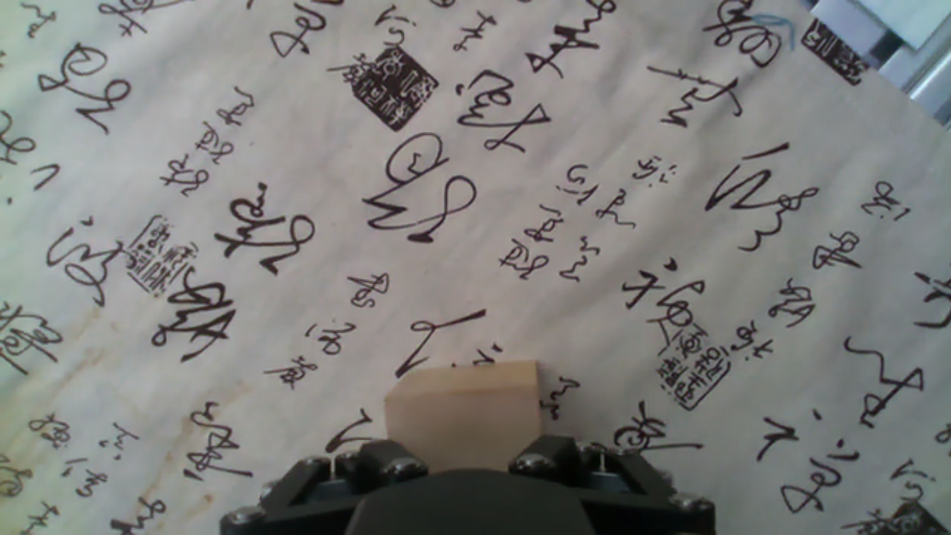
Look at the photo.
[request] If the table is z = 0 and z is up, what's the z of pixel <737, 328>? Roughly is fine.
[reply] About 0 millimeters
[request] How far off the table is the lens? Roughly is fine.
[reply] About 302 millimeters
